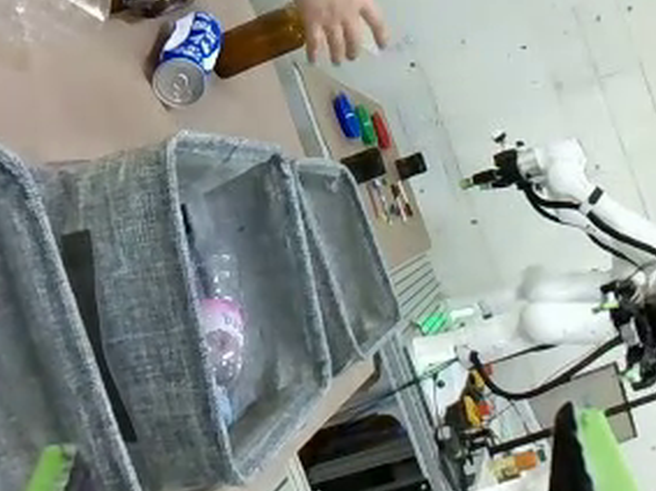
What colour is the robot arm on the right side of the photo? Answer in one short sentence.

The robot arm is mostly white with some black parts.

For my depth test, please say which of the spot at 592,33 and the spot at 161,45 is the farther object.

The spot at 592,33.

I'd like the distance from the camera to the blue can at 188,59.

0.79 meters.

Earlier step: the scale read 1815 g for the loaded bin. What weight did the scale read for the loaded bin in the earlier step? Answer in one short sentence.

The scale read 1815 g.

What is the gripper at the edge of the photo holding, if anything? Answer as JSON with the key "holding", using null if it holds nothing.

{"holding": null}

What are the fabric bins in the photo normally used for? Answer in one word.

Storage

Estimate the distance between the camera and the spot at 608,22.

3.37 meters.

